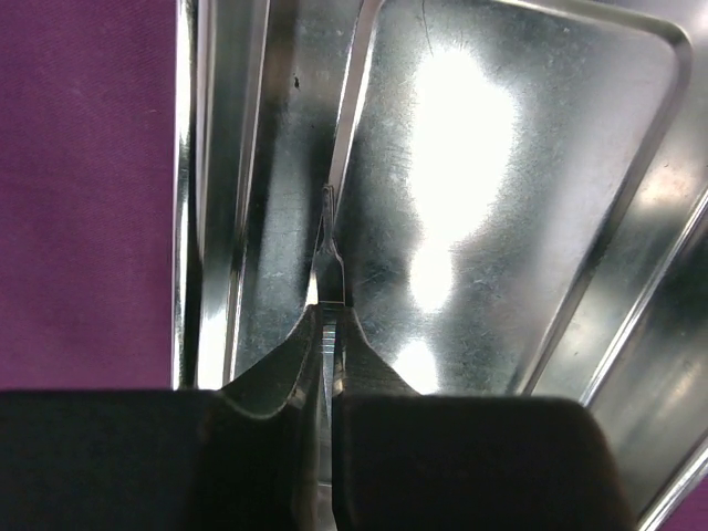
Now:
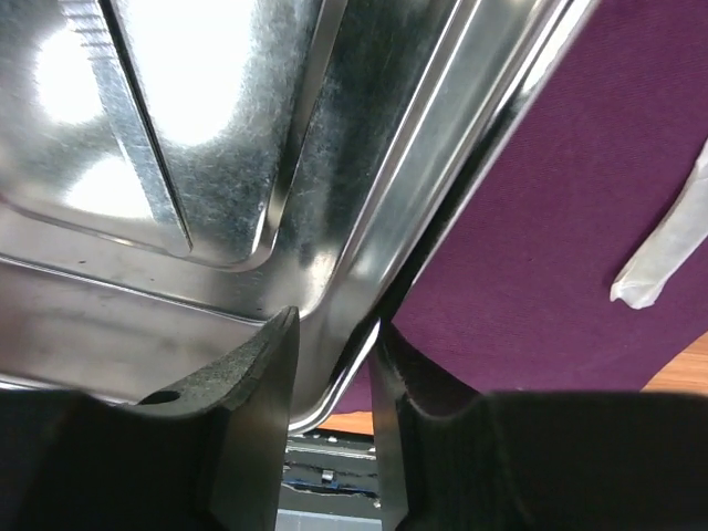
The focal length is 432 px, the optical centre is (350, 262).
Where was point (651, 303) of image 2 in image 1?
out of view
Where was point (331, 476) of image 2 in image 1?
out of view
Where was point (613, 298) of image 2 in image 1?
out of view
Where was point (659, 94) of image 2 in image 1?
out of view
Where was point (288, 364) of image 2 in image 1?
on the gripper
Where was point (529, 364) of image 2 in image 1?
out of view
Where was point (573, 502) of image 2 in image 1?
on the gripper
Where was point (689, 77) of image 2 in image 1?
out of view
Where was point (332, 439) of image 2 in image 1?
out of view
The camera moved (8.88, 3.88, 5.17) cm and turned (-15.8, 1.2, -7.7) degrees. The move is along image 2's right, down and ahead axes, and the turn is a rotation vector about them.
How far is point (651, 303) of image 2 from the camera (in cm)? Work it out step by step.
Same point in image 1: out of view, so can't triangulate
Estimated depth ≈ 15.0 cm
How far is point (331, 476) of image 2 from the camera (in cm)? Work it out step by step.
Same point in image 1: out of view, so can't triangulate
Estimated depth ≈ 28.4 cm
